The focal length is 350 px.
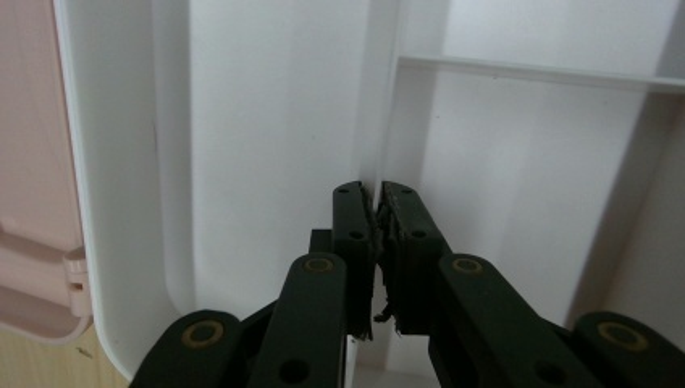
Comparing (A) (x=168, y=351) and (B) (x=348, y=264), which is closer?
(A) (x=168, y=351)

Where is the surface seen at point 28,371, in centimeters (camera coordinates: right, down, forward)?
(-28.1, 15.8, 31.3)

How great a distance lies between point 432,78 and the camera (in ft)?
0.53

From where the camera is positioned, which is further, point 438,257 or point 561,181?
point 561,181

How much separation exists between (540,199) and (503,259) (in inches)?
1.40

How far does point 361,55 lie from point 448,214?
0.288 feet

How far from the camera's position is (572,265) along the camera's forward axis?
0.18 meters

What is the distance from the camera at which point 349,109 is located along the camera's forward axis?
0.17 m

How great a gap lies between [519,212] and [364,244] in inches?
4.84

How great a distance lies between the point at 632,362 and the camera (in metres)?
0.05

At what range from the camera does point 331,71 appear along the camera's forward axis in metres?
0.17

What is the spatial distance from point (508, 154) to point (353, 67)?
0.275 ft

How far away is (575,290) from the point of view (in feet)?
0.59

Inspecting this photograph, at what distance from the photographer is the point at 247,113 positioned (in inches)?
7.11

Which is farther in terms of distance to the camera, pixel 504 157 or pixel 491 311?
pixel 504 157

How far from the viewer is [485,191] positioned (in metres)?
0.17

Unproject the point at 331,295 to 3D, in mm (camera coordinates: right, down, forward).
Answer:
(-2, 19, 65)

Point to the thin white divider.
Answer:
(375, 122)
